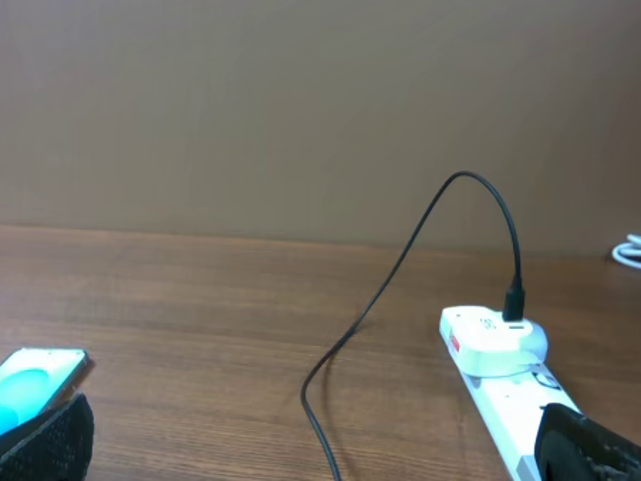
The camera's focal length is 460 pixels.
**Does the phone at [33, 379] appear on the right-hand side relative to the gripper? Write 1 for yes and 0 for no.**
0

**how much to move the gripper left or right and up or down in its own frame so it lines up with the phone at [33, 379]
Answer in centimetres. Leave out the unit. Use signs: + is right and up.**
(-23.1, -17.5)

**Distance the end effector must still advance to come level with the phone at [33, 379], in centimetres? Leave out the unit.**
22.3

